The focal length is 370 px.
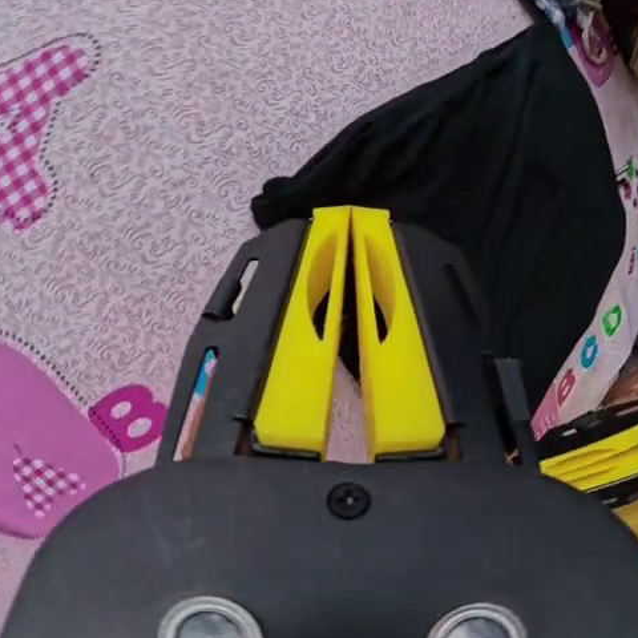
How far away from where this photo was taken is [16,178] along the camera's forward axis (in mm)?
182

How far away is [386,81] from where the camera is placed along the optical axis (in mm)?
260

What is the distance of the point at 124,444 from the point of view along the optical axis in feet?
0.866

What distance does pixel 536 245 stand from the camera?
1.153 ft

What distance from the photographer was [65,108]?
17.8 centimetres

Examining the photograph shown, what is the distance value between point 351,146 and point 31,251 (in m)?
0.224

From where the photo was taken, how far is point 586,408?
568 mm

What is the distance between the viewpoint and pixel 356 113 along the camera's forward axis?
25.9cm

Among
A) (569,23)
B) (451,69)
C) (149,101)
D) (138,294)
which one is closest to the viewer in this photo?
(149,101)

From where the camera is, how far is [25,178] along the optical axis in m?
0.185

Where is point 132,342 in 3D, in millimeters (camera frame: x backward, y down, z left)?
(-244, 21, 127)

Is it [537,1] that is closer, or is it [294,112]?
[294,112]

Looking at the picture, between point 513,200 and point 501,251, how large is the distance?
0.170ft

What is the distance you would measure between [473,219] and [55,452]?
1.272 ft

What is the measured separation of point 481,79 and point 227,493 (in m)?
0.353

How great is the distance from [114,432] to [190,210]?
17.4 centimetres

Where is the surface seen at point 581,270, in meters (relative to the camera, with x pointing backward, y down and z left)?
(-0.397, -0.043, -0.324)

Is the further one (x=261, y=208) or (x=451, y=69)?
(x=451, y=69)

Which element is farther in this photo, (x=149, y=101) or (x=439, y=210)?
(x=439, y=210)

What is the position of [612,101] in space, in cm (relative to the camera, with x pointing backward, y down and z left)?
(-44.8, -34.0, -51.4)

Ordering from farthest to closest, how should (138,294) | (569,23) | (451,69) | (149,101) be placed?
(569,23), (451,69), (138,294), (149,101)

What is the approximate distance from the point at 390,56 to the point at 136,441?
36.8 cm

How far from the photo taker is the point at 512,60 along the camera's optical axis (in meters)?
0.284
